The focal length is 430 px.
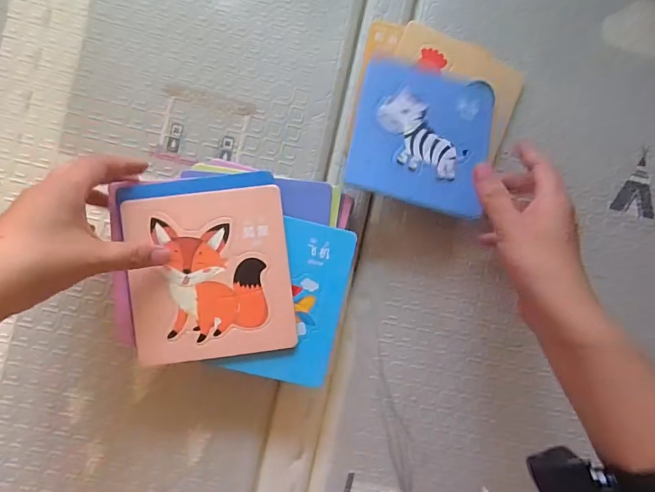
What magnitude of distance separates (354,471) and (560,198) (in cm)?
28.5

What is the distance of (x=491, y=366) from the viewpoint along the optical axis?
1.301 ft

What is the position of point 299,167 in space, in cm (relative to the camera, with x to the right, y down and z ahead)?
(-2.6, -7.0, 38.5)

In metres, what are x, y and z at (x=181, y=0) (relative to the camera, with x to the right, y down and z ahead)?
(-0.130, -0.216, 0.381)

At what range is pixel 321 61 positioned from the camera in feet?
1.28

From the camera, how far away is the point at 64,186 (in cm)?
26.2

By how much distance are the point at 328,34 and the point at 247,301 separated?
250 mm

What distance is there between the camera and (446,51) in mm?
395

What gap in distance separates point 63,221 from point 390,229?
0.26 m

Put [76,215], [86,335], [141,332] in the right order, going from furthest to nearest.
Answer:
[86,335]
[141,332]
[76,215]

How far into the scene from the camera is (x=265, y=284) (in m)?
0.32

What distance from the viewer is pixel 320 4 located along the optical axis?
39.2 cm

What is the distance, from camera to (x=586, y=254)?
1.349 ft

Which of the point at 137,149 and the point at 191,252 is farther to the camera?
the point at 137,149

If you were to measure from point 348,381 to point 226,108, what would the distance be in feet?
0.88

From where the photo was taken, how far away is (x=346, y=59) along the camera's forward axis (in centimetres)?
39.7

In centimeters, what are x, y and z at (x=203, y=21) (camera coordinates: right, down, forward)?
(-11.0, -19.9, 38.2)

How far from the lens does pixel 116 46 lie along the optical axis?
373 millimetres

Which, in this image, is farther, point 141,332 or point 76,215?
point 141,332

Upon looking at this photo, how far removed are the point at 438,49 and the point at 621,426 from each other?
1.068ft

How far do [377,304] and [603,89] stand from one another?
0.979ft

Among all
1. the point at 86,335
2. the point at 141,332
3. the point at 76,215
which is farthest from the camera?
the point at 86,335
